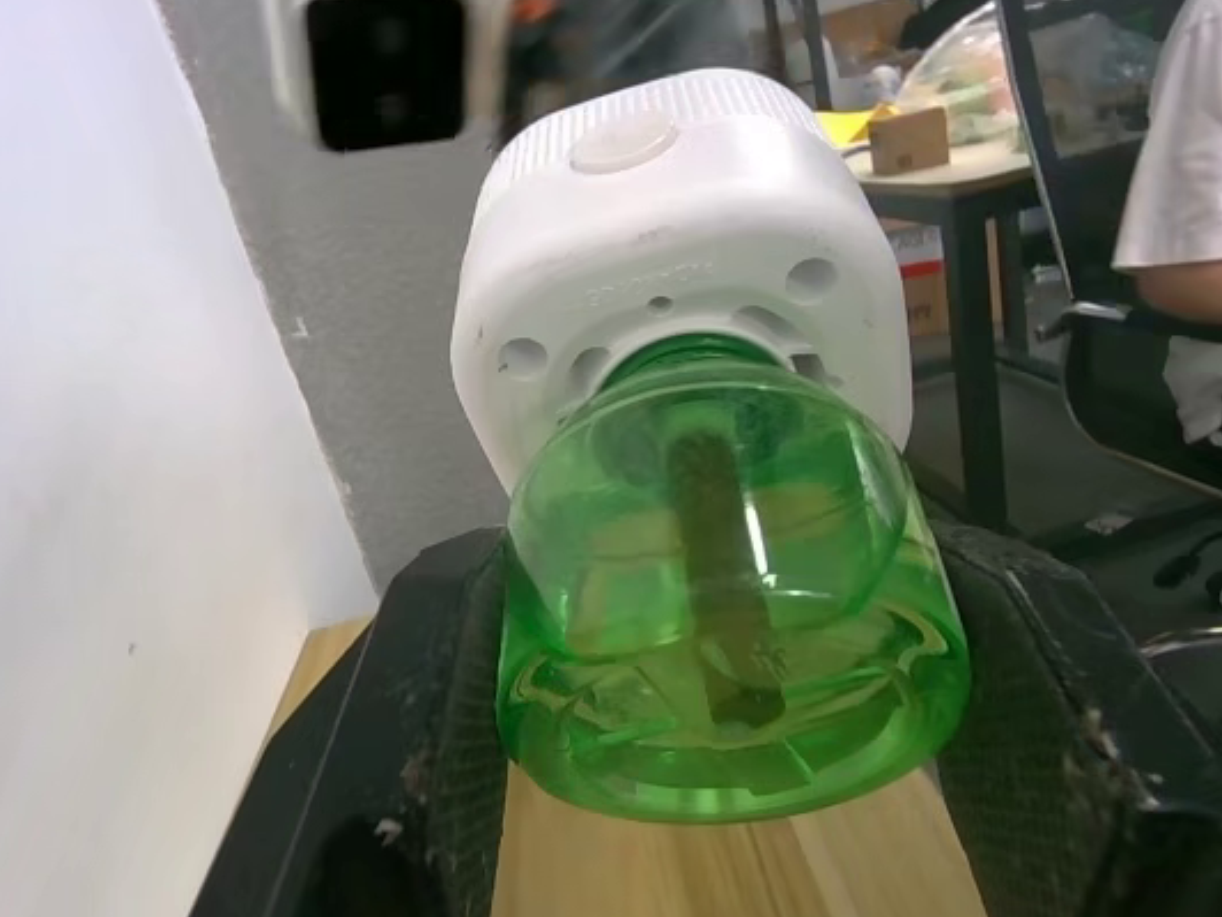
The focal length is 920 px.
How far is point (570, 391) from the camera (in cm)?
10.6
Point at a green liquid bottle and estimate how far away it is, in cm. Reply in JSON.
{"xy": [733, 644], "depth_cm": 7.5}
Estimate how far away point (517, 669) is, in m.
0.077
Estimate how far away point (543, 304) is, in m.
0.099
